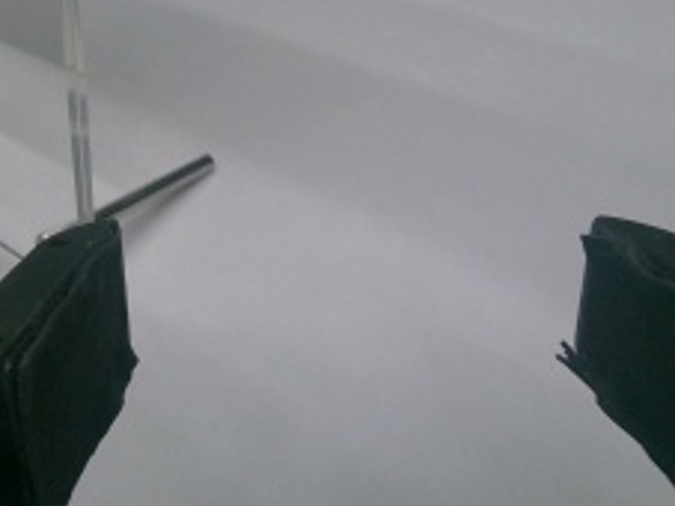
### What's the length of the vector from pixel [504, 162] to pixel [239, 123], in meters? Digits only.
0.101

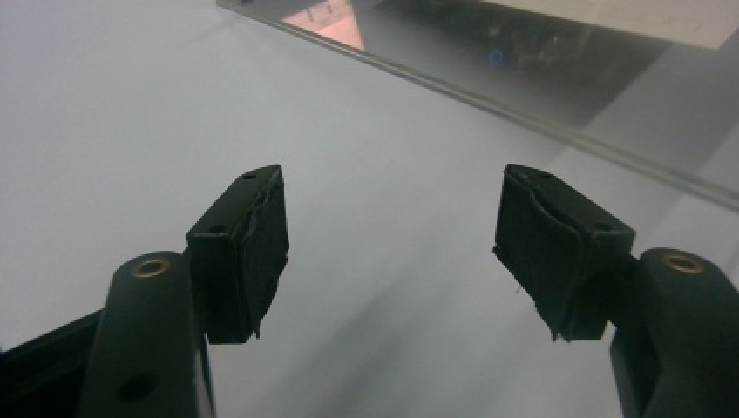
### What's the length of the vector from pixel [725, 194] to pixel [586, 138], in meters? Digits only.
0.063

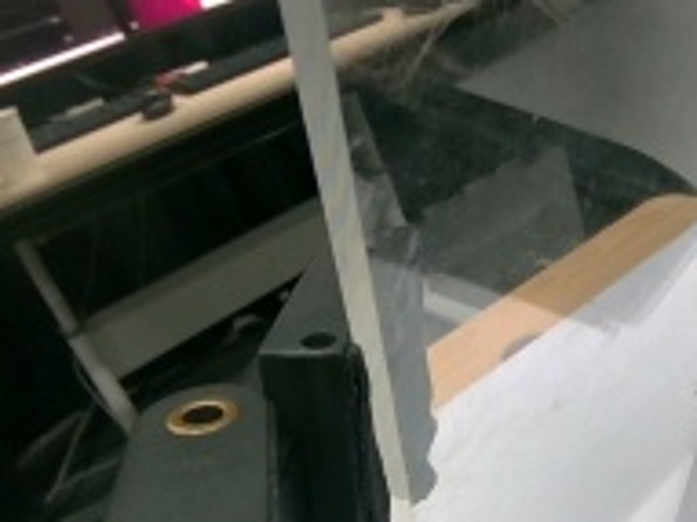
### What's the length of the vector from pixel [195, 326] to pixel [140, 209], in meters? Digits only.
0.297

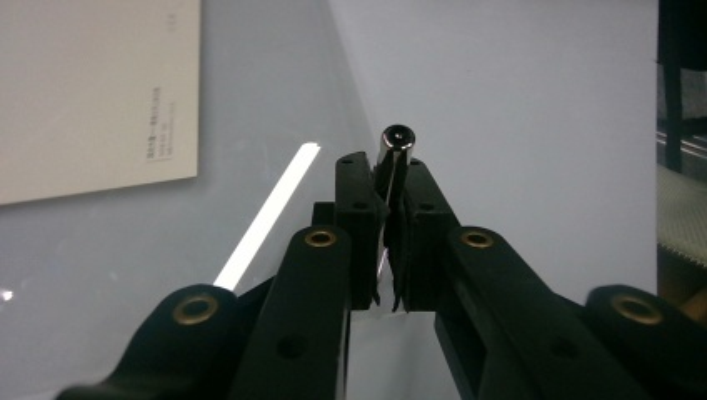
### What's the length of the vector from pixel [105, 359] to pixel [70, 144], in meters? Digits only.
0.093

